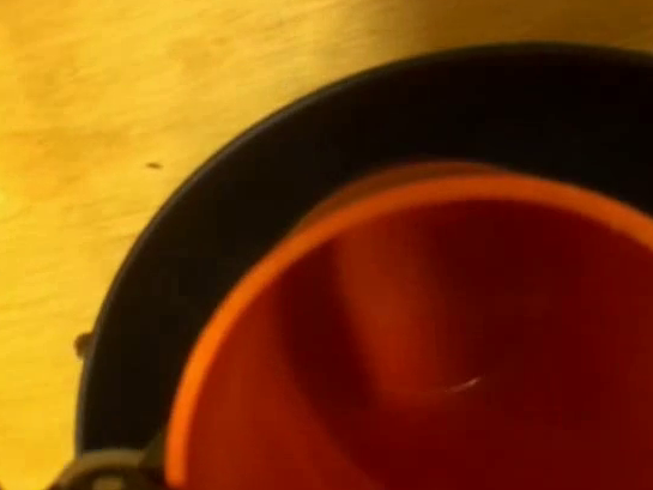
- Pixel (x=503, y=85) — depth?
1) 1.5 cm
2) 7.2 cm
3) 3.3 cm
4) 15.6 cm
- 4) 15.6 cm
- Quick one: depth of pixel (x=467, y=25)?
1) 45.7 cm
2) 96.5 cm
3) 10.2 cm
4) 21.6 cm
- 4) 21.6 cm
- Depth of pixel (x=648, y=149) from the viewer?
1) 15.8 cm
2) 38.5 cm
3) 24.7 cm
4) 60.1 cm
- 1) 15.8 cm
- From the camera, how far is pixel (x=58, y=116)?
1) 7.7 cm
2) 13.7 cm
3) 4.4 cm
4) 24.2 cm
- 4) 24.2 cm
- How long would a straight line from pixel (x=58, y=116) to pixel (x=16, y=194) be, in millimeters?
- 27 mm
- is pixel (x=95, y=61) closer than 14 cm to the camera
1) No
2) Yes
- 1) No
